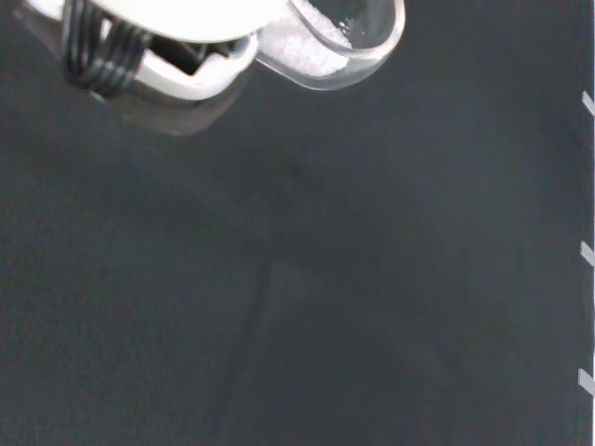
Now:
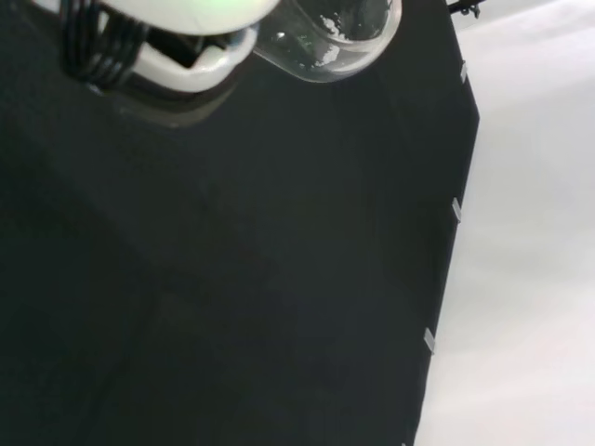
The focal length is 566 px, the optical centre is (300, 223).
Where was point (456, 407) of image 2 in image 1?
out of view
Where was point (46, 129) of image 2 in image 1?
[122, 131]
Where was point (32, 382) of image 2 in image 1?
[168, 367]
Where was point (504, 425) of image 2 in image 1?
out of view
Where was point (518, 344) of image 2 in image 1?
out of view
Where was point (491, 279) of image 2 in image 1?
out of view
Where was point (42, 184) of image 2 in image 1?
[131, 183]
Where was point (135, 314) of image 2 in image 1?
[251, 287]
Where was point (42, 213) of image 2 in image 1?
[138, 210]
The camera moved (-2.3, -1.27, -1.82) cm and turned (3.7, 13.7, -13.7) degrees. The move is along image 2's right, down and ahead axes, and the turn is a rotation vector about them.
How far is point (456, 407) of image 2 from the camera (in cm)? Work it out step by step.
Same point in image 1: out of view, so can't triangulate
Depth ≈ 75.0 cm
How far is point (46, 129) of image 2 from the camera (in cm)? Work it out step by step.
Same point in image 1: (122, 131)
Lens distortion: small
Without the rotation = (122, 131) rotated by (-3.7, -13.7, 13.7) degrees = (-11, 100)
Shift in x = -11 - 46 = -57 px
Pixels from centre = -11 - 300 = -311 px
Depth = (focal length · move right - pixels from centre · move ahead) / shift = (566 · (-2.3) - (-311) · (-1.82)) / (-57) = (-1301.8 - 566.02) / (-57) = -1867.82 / (-57) = 32.8 cm
